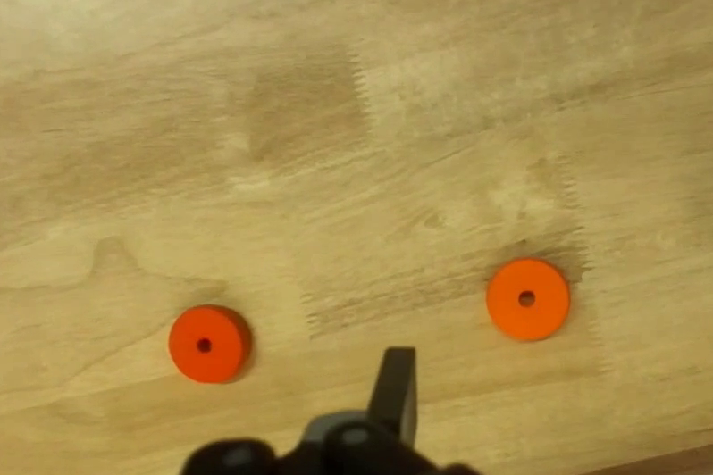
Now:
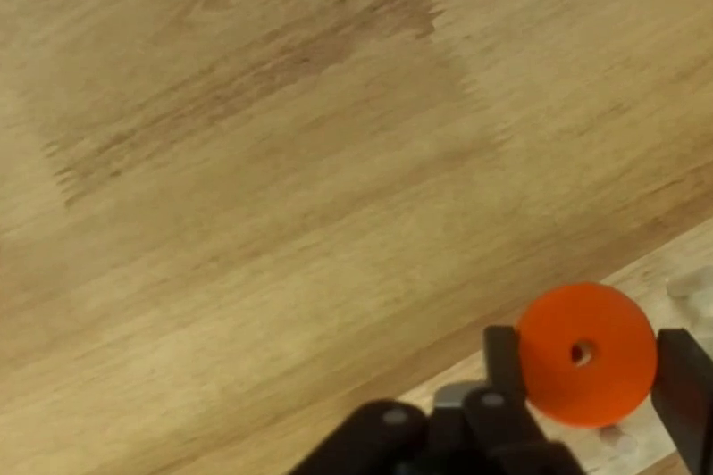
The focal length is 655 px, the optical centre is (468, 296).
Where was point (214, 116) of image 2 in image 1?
[417, 303]
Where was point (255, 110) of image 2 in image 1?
[444, 306]
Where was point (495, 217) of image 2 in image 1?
[586, 419]
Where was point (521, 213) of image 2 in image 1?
[603, 422]
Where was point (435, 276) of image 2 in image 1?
[536, 446]
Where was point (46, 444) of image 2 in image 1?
out of view
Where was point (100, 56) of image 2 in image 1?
[349, 241]
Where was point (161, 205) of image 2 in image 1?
[370, 354]
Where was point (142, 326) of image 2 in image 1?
hidden
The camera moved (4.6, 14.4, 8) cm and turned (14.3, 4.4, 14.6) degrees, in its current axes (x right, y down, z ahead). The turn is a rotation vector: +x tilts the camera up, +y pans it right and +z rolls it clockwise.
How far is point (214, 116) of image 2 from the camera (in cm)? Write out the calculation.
Same point in image 1: (417, 303)
Lens distortion: small
Corrected for the turn = (417, 303) rotated by (-14.3, -4.4, -14.6) degrees = (388, 490)
Shift in y = 490 - 116 = 374 px
Pixels from centre = 490 - 296 = 194 px
Depth = (focal length · move down - pixels from centre · move ahead) / shift = (655 · 14.4 - 194 · 8) / 374 = (9432 - 1552) / 374 = 7880 / 374 = 21.1 cm
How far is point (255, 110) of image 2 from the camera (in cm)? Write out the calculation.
Same point in image 1: (444, 306)
Lens distortion: small
Corrected for the turn = (444, 306) rotated by (-14.3, -4.4, -14.6) degrees = (417, 485)
Shift in y = 485 - 110 = 375 px
Pixels from centre = 485 - 296 = 189 px
Depth = (focal length · move down - pixels from centre · move ahead) / shift = (655 · 14.4 - 189 · 8) / 375 = (9432 - 1512) / 375 = 7920 / 375 = 21.1 cm
